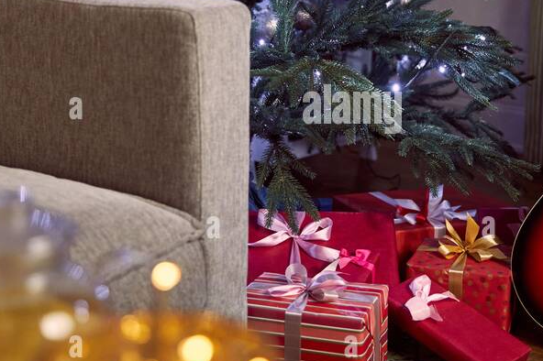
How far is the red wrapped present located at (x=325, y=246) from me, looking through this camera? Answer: About 2.193 meters from the camera.
